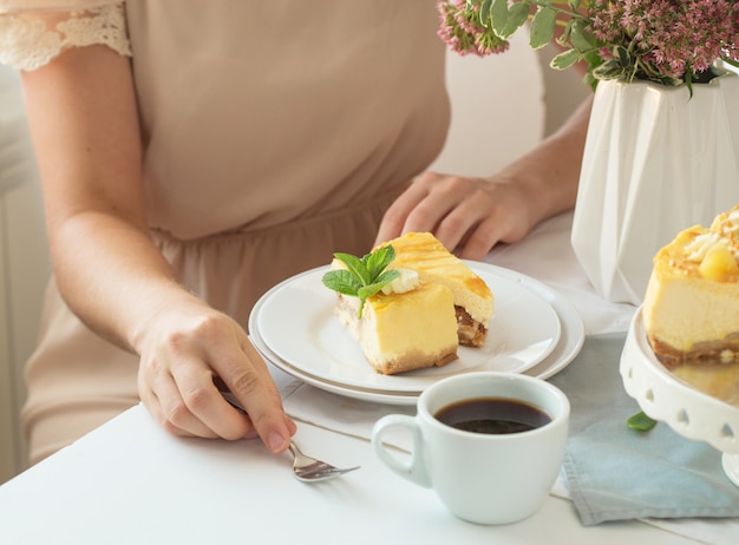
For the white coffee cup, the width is 8.7 centimetres.
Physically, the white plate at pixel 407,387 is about 22.9 centimetres in length.
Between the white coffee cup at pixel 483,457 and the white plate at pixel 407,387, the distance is 14.6 centimetres.
